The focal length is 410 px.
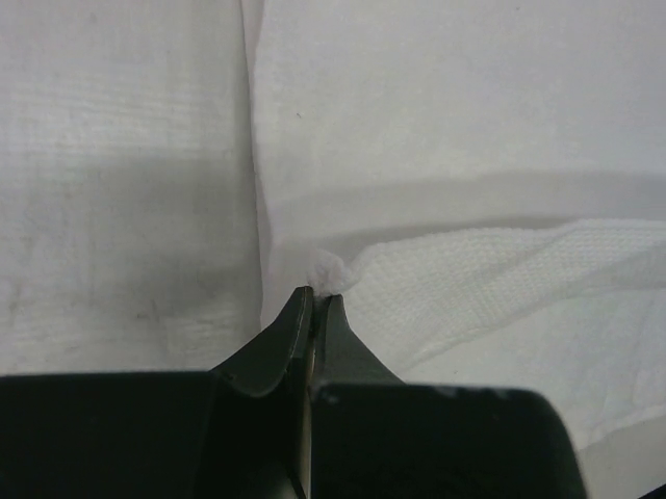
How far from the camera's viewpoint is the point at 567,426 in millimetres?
339

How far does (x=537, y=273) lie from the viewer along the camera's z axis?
0.260 metres

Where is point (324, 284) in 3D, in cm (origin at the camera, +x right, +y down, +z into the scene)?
(-0.2, 1.1, 15.0)

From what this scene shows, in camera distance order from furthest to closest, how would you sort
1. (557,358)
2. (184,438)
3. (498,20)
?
(557,358) > (498,20) > (184,438)

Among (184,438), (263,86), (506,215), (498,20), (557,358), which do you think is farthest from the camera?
(557,358)

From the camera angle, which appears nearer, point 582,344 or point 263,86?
point 263,86

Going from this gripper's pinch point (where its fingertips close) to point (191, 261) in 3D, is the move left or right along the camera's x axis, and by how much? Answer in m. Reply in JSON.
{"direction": "left", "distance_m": 0.060}

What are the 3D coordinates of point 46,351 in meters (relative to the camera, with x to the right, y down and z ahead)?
(-0.122, 0.042, 0.174)

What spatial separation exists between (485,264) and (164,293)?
17.2cm

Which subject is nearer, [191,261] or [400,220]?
[191,261]

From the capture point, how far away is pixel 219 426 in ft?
0.126

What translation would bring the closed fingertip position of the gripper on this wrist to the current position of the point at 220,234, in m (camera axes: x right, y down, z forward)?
(-0.048, -0.027, 0.046)

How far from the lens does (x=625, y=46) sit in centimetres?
28.0

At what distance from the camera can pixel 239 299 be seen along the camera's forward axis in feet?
0.674

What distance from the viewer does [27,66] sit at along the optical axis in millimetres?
154

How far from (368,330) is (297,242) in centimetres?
5.8

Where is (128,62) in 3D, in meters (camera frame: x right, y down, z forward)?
(-0.083, -0.079, 0.167)

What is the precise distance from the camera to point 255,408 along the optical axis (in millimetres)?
43

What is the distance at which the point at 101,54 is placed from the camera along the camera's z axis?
162 mm

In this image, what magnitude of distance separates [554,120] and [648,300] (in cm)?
20.2

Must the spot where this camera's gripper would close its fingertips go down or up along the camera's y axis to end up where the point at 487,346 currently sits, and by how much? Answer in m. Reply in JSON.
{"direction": "down", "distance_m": 0.047}

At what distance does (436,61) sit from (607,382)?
1.009ft

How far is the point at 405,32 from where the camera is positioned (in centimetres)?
21.0

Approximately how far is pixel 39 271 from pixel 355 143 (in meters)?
0.154

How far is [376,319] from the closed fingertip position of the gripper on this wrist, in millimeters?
69

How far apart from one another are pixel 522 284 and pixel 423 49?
0.154 m

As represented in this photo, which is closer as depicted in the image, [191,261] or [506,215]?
[191,261]
